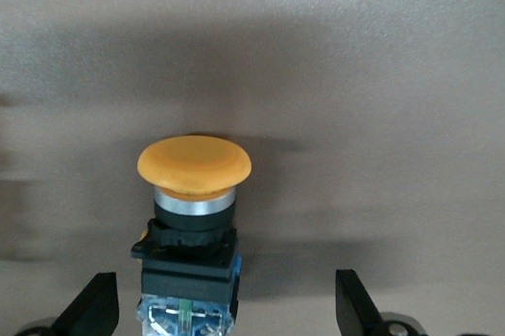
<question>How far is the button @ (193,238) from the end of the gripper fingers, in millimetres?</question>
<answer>44 millimetres</answer>
